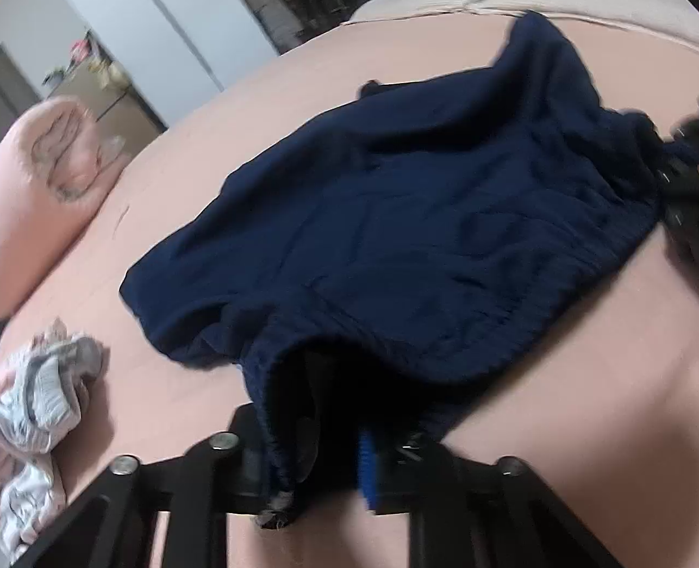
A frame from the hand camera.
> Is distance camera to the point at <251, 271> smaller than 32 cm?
Yes.
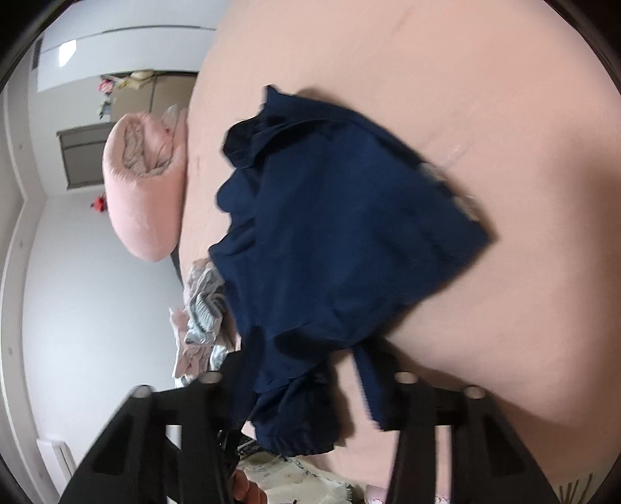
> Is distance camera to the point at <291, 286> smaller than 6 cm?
No.
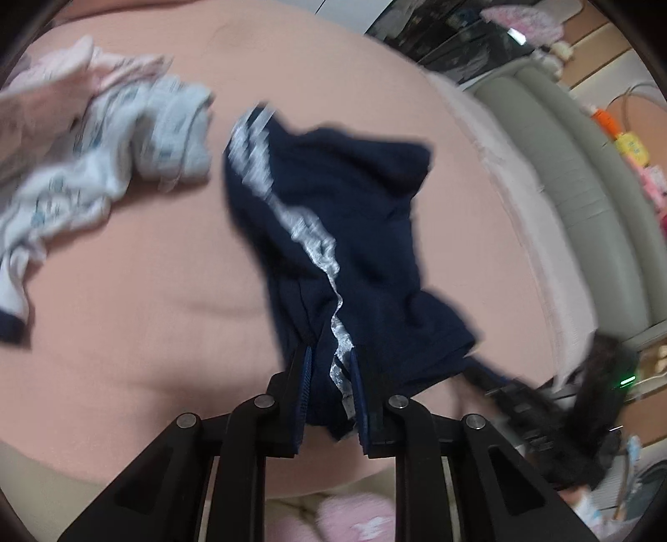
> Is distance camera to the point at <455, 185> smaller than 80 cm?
Yes.
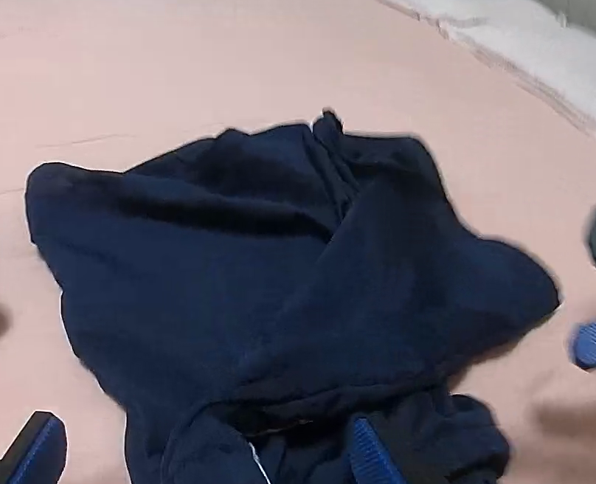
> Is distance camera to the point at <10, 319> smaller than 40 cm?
Yes.
